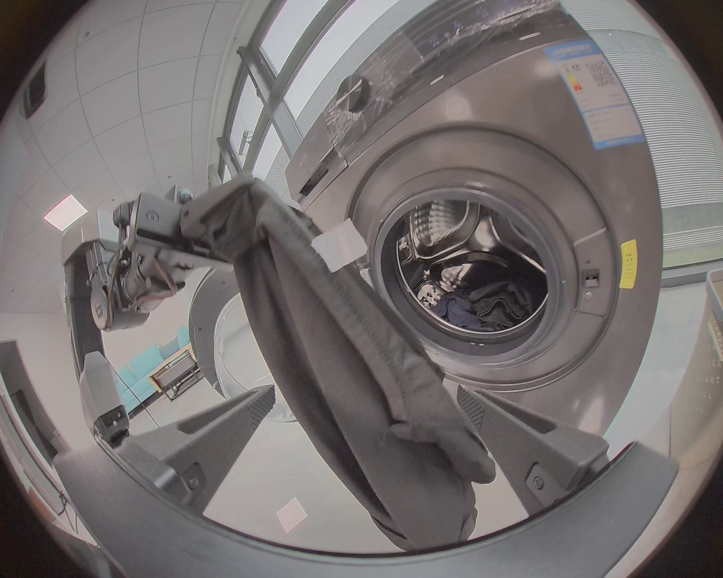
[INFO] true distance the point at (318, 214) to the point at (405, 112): 28.0 centimetres
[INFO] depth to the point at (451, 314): 46.0 centimetres
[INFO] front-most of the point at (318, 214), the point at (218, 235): the point at (218, 235)
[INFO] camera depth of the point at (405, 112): 18.4 centimetres
